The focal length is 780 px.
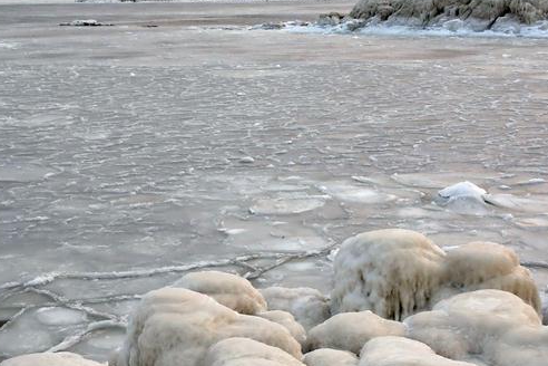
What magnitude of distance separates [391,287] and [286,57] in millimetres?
15249

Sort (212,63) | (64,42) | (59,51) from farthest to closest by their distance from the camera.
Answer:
(64,42) → (59,51) → (212,63)

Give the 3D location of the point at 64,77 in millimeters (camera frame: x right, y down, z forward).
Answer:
(-3850, -1927, 14693)

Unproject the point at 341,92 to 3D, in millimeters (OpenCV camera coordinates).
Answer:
(1042, -1395, 11978)

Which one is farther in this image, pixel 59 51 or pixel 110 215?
pixel 59 51

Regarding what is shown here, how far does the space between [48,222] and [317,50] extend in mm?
15597

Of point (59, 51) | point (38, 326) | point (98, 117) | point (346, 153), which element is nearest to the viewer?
point (38, 326)

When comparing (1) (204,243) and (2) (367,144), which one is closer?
(1) (204,243)

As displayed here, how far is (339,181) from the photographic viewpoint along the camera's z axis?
6.40 metres

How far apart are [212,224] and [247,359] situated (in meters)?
2.87

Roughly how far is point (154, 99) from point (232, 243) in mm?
6988

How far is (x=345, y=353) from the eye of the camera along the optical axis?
2.76 m

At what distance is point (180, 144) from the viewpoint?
8.17m

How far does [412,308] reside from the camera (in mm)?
3484

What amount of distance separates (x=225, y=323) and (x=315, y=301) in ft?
2.82

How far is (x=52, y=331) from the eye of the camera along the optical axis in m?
3.77

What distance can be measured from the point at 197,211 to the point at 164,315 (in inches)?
110

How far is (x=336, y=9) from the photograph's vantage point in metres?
55.9

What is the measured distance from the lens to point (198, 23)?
38571 millimetres

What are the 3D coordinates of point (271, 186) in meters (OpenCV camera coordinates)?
(-0.02, 0.03, 6.30)

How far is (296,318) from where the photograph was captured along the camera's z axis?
11.7 ft

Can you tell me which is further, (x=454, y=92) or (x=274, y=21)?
(x=274, y=21)

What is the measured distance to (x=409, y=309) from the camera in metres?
3.48
